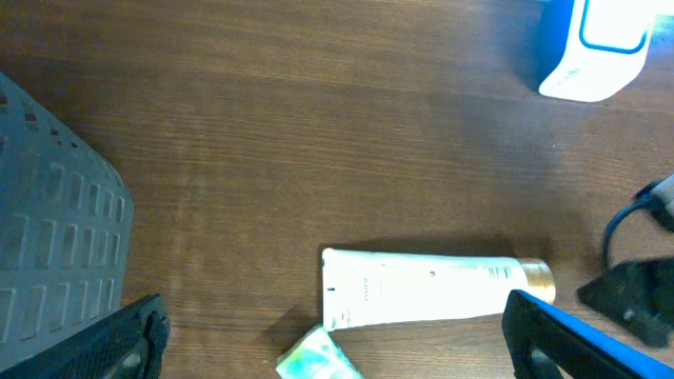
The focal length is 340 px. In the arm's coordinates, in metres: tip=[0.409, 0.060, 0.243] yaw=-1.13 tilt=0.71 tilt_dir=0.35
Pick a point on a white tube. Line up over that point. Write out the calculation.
White tube: pixel (384, 287)
Going straight down, the gripper lands at: (317, 287)
Error right in the image ≈ 0.063 m
Error up in the image ≈ 0.000 m
Image right, in the arm's axes = (cos(yaw), sin(yaw)) = (cos(-1.13), sin(-1.13)) = (0.427, -0.904)
Image up, in the arm's axes = (-sin(yaw), cos(yaw)) = (0.904, 0.427)
Move = error right · image right + error up · image up = 0.063 · (0.427, -0.904) + 0.000 · (0.904, 0.427) = (0.027, -0.057) m
Target = tip + move = (0.409, 0.060) + (0.027, -0.057) = (0.436, 0.003) m
Distance to move = √(0.027² + (-0.057)²) = 0.063 m
Already lined up (within 0.02 m)? 0.063 ≥ 0.02, so no
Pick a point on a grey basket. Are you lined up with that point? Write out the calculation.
Grey basket: pixel (66, 203)
Going straight down, the gripper lands at: (317, 287)
Error right in the image ≈ -0.163 m
Error up in the image ≈ 0.051 m
Image right, in the arm's axes = (cos(yaw), sin(yaw)) = (cos(-1.13), sin(-1.13)) = (0.427, -0.904)
Image up, in the arm's axes = (-sin(yaw), cos(yaw)) = (0.904, 0.427)
Move = error right · image right + error up · image up = -0.163 · (0.427, -0.904) + 0.051 · (0.904, 0.427) = (-0.023, 0.169) m
Target = tip + move = (0.409, 0.060) + (-0.023, 0.169) = (0.386, 0.229) m
Distance to move = √((-0.023)² + 0.169²) = 0.171 m
Lined up (within 0.02 m)? 0.171 ≥ 0.02, so no
